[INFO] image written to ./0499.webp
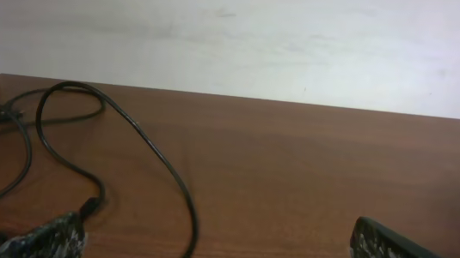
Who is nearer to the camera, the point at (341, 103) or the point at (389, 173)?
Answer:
The point at (389, 173).
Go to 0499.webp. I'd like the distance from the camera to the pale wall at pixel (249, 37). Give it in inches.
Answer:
22 in.
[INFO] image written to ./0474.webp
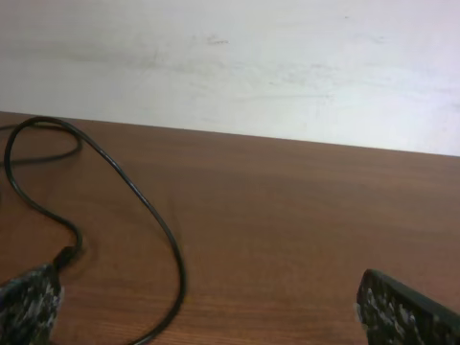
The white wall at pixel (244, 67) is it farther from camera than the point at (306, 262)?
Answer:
Yes.
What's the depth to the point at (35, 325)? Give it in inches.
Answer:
3 in.
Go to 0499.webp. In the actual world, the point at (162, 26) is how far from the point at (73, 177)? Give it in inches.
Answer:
14 in.
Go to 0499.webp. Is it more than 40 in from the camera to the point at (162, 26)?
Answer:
No.
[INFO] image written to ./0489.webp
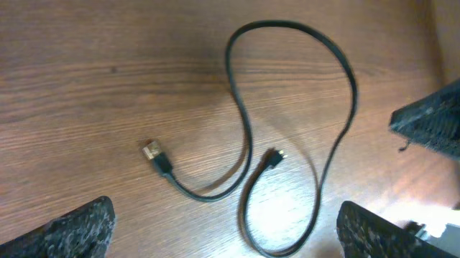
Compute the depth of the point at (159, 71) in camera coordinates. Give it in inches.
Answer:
9 in.
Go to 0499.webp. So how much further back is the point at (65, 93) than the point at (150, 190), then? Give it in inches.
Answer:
9 in.
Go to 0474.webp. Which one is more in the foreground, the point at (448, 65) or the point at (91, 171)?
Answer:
The point at (91, 171).
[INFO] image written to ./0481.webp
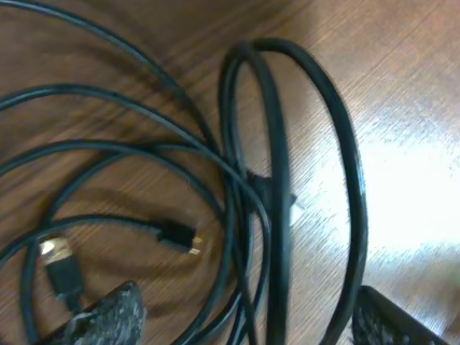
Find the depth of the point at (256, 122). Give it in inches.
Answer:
10 in.
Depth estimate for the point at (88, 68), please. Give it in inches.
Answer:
9 in.
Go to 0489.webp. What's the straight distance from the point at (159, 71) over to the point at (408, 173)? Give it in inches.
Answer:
22 in.
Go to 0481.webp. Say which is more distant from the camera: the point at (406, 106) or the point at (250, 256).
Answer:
The point at (406, 106).
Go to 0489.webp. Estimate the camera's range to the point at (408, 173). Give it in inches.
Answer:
20 in.
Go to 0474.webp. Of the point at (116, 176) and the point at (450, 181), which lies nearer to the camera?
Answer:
The point at (116, 176).
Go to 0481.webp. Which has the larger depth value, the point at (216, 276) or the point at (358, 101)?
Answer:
The point at (358, 101).
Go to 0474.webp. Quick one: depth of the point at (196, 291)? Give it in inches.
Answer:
12 in.
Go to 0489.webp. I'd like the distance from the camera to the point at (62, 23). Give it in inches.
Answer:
7 in.
